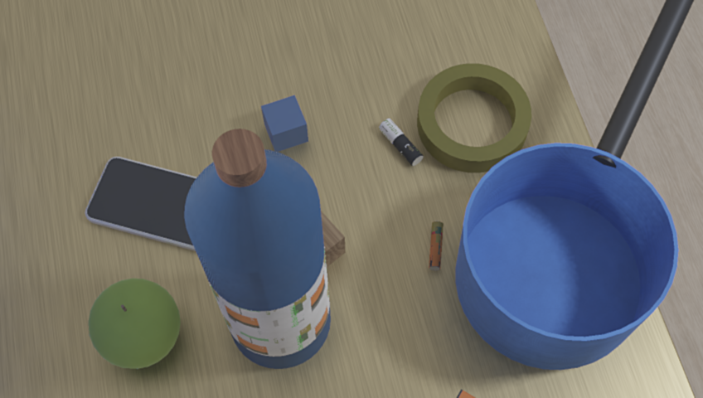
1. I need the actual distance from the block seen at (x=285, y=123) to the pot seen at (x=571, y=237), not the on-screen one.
The distance is about 0.279 m.
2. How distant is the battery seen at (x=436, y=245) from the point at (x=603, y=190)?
That's roughly 0.153 m.
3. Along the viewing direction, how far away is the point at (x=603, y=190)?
The depth is 0.821 m.
